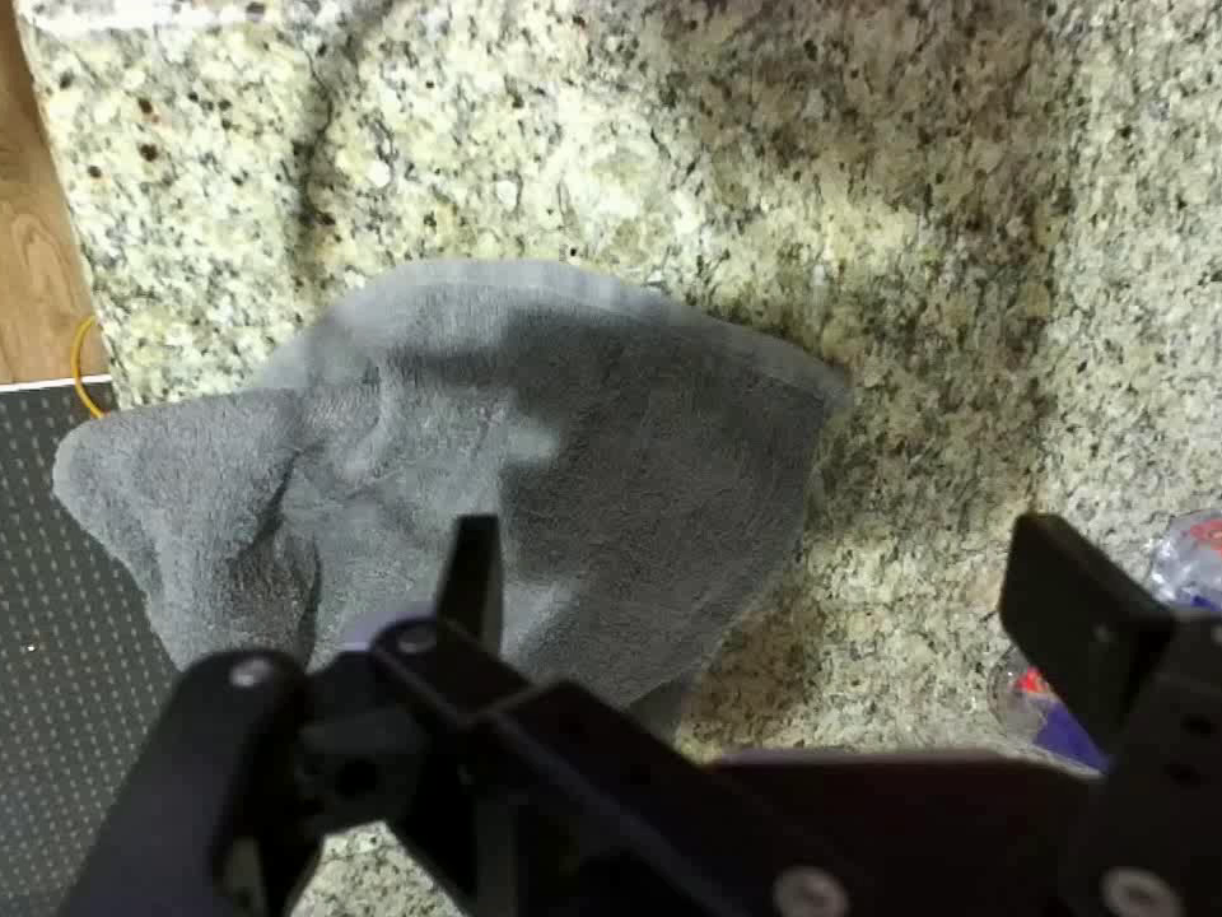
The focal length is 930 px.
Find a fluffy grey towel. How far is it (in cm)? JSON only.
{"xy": [513, 390], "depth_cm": 42.1}
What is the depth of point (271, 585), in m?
0.41
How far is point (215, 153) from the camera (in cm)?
37.6
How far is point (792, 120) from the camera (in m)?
0.43
